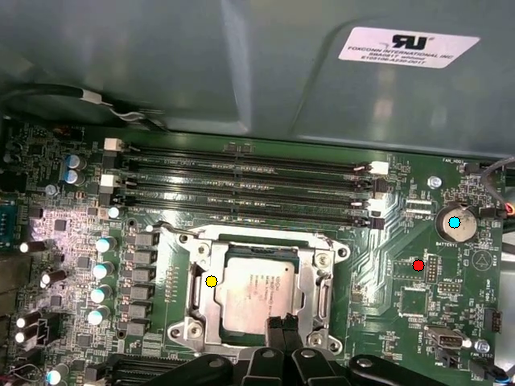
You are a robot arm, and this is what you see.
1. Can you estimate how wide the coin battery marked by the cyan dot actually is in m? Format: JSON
{"estimate_m": 0.023}
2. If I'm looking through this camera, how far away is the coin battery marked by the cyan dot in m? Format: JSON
{"estimate_m": 0.183}
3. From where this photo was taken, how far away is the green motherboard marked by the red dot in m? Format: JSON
{"estimate_m": 0.188}
